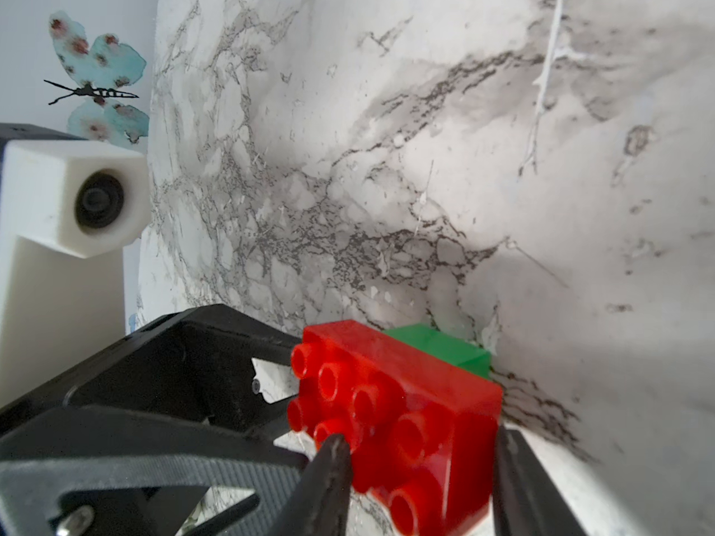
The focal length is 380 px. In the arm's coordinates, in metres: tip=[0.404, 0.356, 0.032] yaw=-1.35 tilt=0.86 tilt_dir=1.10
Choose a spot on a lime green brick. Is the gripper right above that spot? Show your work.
Lime green brick: pixel (431, 338)
Going straight down, the gripper lands at: (416, 457)
Error right in the picture ≈ -0.014 m, ignoring height (the point only appears right of the landing spot because of the viewpoint)
Error up in the picture ≈ 0.023 m
Picture right, in the arm's axes = (cos(yaw), sin(yaw)) = (cos(-1.35), sin(-1.35)) = (0.219, -0.976)
Picture up, in the arm's axes = (-sin(yaw), cos(yaw)) = (0.976, 0.219)
Move = error right × picture right + error up × picture up = -0.014 × (0.219, -0.976) + 0.023 × (0.976, 0.219) = (0.019, 0.019) m
Goal = tip + move = (0.404, 0.356) + (0.019, 0.019) = (0.423, 0.375) m
Distance to move = √(0.019² + 0.019²) = 0.027 m
Lined up (within 0.02 m)? 0.027 ≥ 0.02, so no
